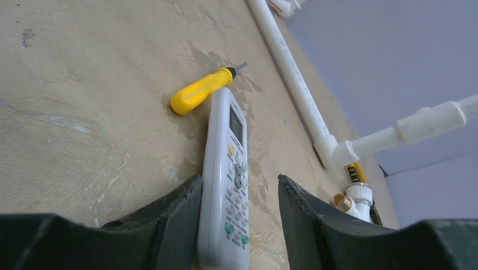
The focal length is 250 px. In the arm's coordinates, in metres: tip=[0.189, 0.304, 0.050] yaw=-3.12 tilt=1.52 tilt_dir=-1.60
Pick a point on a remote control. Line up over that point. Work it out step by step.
Remote control: at (223, 232)
Where the gripper would land: (230, 186)
Gap right in the picture ≈ -0.004 m
Gap up in the picture ≈ -0.030 m
Picture right, in the arm's axes = (cos(yaw), sin(yaw)) = (cos(-3.12), sin(-3.12)) = (-1.000, -0.022)
Picture up, in the arm's axes = (-sin(yaw), cos(yaw)) = (0.022, -1.000)
Move = gap right × picture right + gap up × picture up = -0.004 × (-1.000, -0.022) + (-0.030) × (0.022, -1.000) = (0.003, 0.030) m
Target = tip + move = (0.189, 0.304) + (0.003, 0.030) = (0.192, 0.334) m
Length of the move = √(0.003² + 0.030²) = 0.030 m
Already lined up (within 0.02 m)? 0.030 ≥ 0.02, so no
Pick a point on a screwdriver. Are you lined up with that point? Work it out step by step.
Screwdriver: at (191, 95)
Where the gripper would land: (230, 186)
Gap right in the picture ≈ -0.034 m
Gap up in the picture ≈ 0.066 m
Picture right, in the arm's axes = (cos(yaw), sin(yaw)) = (cos(-3.12), sin(-3.12)) = (-1.000, -0.022)
Picture up, in the arm's axes = (-sin(yaw), cos(yaw)) = (0.022, -1.000)
Move = gap right × picture right + gap up × picture up = -0.034 × (-1.000, -0.022) + 0.066 × (0.022, -1.000) = (0.035, -0.065) m
Target = tip + move = (0.189, 0.304) + (0.035, -0.065) = (0.224, 0.239) m
Length of the move = √(0.035² + (-0.065)²) = 0.074 m
Lined up (within 0.02 m)? 0.074 ≥ 0.02, so no
